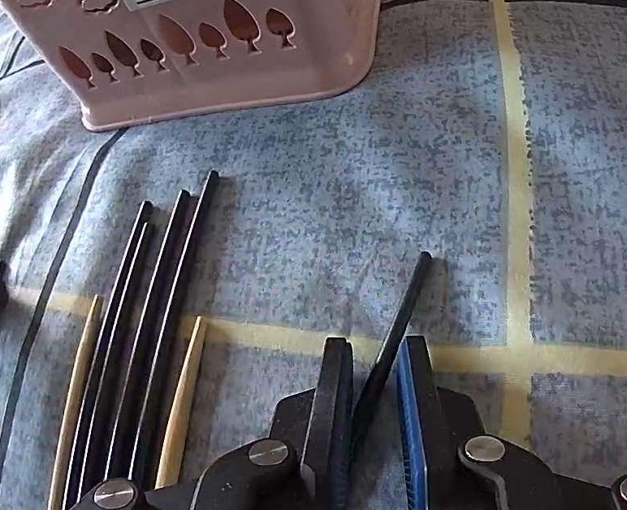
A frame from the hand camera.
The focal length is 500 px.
For the spot at pixel <577, 451> and the spot at pixel <40, 122>, whose distance to the camera is larger? Answer in a sentence. Comparing the spot at pixel <577, 451> with the spot at pixel <40, 122>, the object at greater depth is the spot at pixel <40, 122>.
camera to the spot at pixel <84, 83> distance pls
Answer in a sentence. In this image, the depth of the spot at pixel <84, 83> is roughly 204 millimeters.
distance from camera to the spot at pixel <218, 355>? Answer in a sentence. From the lens, the spot at pixel <218, 355> is about 144 millimeters away.
please estimate depth for the spot at pixel <31, 36>
Answer in a sentence. The range from the camera to the spot at pixel <31, 36> is 179 millimeters.
in the picture how much farther away the spot at pixel <96, 213> is than the spot at pixel <408, 167>
Answer in a sentence. The camera's distance to the spot at pixel <96, 213> is greater than its distance to the spot at pixel <408, 167> by 35 millimeters.
What is the Euclidean distance between the spot at pixel <218, 355> and the spot at pixel <31, 36>? Answer in a sentence. The direct distance between the spot at pixel <218, 355> and the spot at pixel <31, 36> works out to 160 millimeters.
